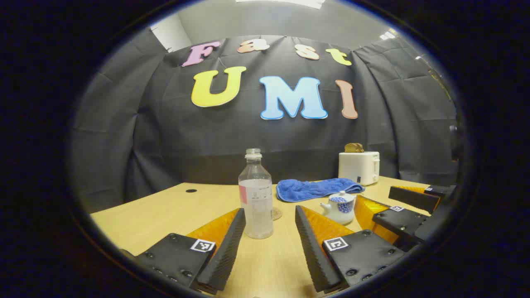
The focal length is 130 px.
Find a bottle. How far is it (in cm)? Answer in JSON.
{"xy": [254, 179], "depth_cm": 21.4}
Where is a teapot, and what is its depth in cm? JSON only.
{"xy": [339, 212], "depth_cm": 22.3}
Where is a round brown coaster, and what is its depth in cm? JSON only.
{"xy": [276, 212], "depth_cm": 35.0}
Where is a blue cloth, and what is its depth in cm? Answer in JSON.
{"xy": [295, 191], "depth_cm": 47.6}
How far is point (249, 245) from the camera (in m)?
0.195
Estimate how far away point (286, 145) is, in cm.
71.5
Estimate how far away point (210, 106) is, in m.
0.707
